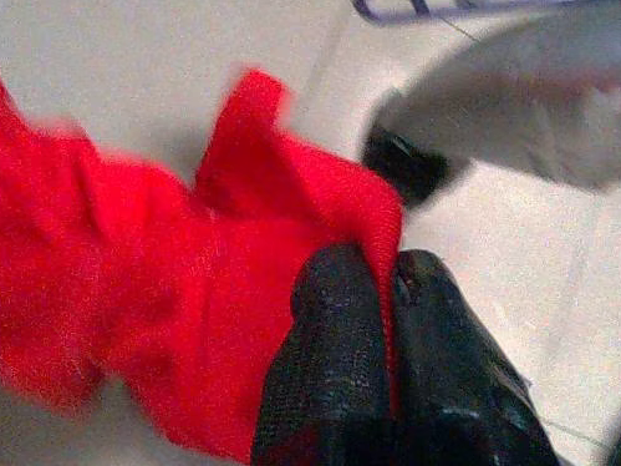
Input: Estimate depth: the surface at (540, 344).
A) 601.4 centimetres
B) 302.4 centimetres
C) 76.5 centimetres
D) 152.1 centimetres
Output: C
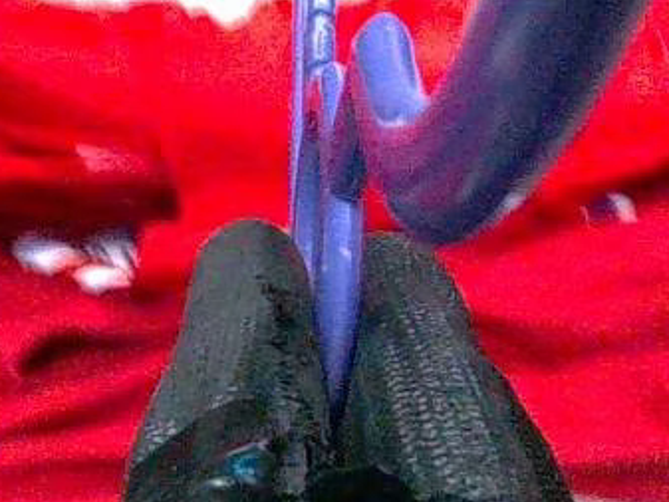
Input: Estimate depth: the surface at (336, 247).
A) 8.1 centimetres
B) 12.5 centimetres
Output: A
